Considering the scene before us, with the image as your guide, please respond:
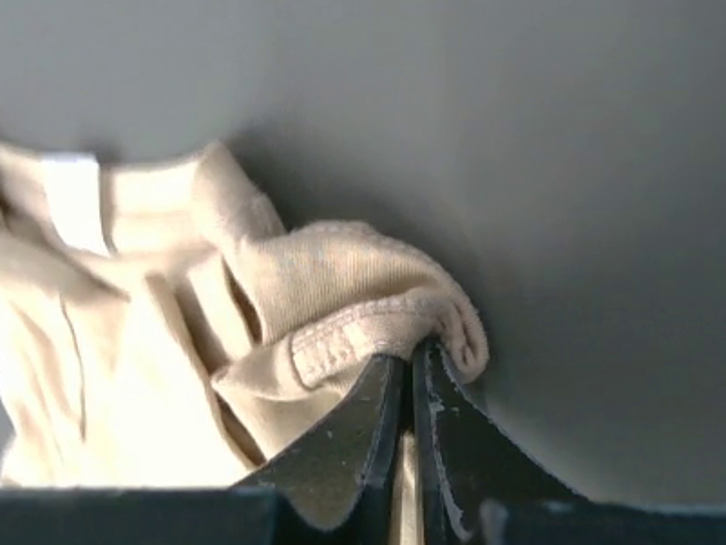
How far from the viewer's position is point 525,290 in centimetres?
12.8

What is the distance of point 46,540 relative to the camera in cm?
3.4

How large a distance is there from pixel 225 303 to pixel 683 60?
0.123 metres

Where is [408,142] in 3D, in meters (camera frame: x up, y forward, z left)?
(0.026, 0.140, -0.009)

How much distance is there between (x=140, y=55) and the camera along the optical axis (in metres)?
0.199

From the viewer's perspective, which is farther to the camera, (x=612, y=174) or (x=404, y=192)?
(x=404, y=192)

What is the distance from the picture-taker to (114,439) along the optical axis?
0.789ft

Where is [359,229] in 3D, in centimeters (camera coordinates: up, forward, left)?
(0.9, 15.1, 0.0)

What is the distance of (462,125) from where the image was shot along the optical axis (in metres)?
0.130

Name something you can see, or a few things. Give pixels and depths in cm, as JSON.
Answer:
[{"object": "hem", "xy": [339, 341], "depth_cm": 14.5}]

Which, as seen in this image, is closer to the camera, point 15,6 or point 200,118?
point 200,118

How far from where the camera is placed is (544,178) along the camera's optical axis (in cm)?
12.1

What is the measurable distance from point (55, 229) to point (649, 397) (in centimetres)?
20.3

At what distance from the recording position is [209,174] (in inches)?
6.88

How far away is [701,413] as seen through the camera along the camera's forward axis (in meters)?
0.110

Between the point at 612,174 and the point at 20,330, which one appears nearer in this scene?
the point at 612,174

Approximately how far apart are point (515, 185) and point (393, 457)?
2.33 inches

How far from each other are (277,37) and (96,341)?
125 millimetres
